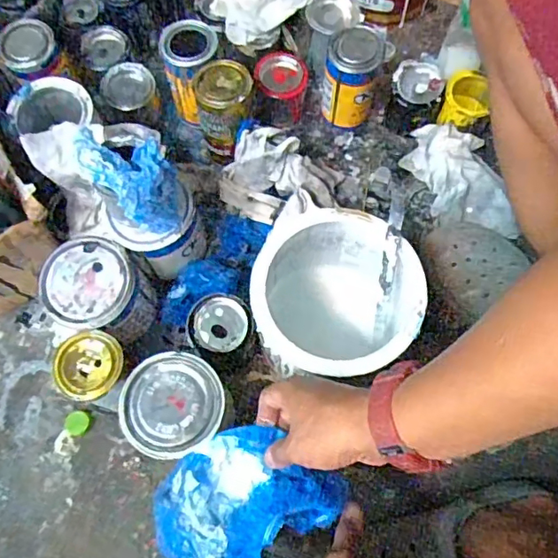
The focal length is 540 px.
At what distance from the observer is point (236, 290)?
0.674 meters

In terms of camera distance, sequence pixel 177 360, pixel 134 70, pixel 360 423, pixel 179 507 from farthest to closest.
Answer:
pixel 134 70 → pixel 177 360 → pixel 179 507 → pixel 360 423

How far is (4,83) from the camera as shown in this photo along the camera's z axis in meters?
0.711

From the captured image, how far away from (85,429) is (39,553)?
143 mm

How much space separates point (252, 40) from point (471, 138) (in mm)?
333

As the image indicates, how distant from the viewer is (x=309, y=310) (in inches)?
26.28

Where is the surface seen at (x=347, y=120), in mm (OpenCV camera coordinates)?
(99, -228, 781)

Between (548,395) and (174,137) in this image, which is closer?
(548,395)

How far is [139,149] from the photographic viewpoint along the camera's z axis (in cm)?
54.1

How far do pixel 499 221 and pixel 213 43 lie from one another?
0.448 meters

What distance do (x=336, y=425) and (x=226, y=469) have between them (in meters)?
0.155

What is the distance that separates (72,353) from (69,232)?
0.587ft

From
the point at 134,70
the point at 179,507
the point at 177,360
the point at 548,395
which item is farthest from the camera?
the point at 134,70

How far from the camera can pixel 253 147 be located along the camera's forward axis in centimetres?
68.1

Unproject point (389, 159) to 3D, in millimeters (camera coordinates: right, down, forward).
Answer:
(159, -172, 782)

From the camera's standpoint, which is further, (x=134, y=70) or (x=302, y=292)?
(x=134, y=70)

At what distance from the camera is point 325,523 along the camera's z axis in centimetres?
48.8

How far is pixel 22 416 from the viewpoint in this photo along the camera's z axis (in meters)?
0.675

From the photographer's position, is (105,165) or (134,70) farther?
(134,70)

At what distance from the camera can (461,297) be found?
67.7cm

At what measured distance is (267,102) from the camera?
0.767 m

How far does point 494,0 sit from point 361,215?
0.220m

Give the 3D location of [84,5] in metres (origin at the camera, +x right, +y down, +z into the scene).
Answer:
(-0.277, -0.390, 0.772)
